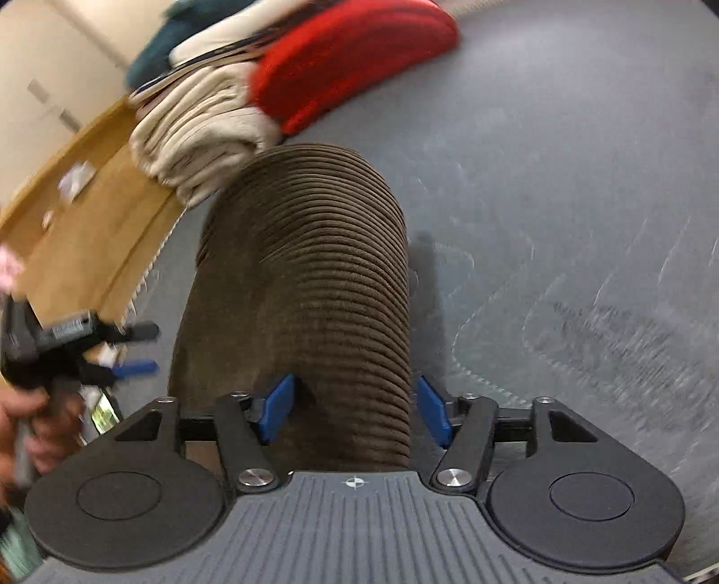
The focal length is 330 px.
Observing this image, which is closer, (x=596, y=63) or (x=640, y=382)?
(x=640, y=382)

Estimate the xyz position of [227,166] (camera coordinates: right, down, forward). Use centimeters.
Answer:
(-40.7, -44.0, 98.0)

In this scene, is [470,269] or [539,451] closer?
[539,451]

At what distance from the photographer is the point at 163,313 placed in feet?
2.183

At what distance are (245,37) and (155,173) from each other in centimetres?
59.7

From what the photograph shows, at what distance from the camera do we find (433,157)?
39.0 cm

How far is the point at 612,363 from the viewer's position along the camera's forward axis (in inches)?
5.79

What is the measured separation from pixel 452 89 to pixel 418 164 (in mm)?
243

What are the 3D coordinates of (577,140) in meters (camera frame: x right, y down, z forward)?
(0.225, -0.163, 0.257)

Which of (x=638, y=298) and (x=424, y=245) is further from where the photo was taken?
(x=424, y=245)

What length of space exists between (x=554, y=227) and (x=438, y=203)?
0.131 meters

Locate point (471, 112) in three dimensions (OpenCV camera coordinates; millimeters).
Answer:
(168, -270, 408)

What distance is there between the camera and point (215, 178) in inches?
40.96

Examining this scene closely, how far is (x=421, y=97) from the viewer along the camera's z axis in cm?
54.5

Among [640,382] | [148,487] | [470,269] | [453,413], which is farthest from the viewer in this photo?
[470,269]

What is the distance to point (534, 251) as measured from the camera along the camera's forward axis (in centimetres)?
22.3

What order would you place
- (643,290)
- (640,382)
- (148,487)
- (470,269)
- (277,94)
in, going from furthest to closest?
1. (277,94)
2. (470,269)
3. (643,290)
4. (640,382)
5. (148,487)

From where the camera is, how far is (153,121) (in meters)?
0.899

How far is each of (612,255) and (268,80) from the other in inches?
35.37

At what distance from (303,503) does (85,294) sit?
1149 mm

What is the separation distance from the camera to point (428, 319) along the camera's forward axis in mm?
248

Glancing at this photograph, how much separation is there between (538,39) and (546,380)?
0.687 metres

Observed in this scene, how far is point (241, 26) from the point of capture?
709 mm
